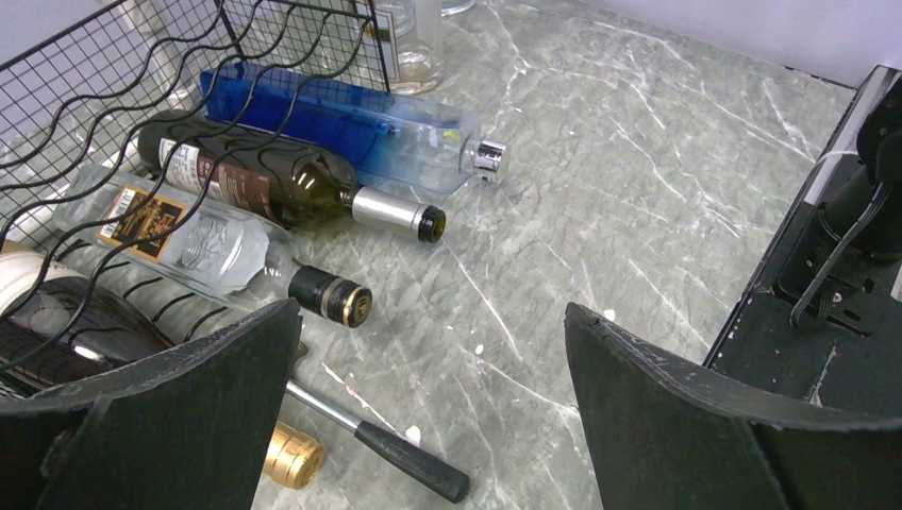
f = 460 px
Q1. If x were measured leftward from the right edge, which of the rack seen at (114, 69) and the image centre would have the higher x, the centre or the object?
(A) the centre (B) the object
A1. B

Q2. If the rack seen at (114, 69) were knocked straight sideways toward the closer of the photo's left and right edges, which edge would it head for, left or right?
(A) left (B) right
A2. A

